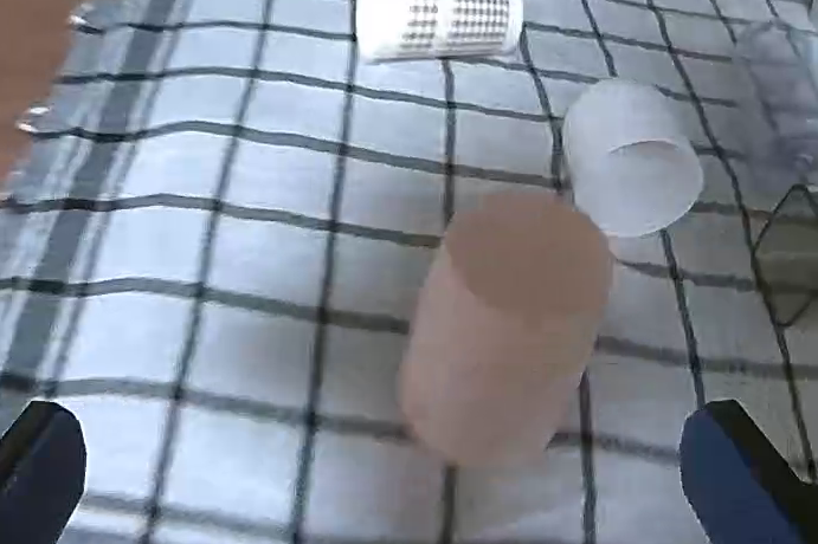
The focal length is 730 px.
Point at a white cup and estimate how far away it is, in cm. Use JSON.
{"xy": [637, 169], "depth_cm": 34.1}
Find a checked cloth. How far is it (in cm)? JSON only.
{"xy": [210, 238], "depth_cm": 35.7}
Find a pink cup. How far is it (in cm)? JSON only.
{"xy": [511, 303], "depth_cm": 21.9}
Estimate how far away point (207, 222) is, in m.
0.363
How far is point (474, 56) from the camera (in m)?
0.468
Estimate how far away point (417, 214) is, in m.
0.376
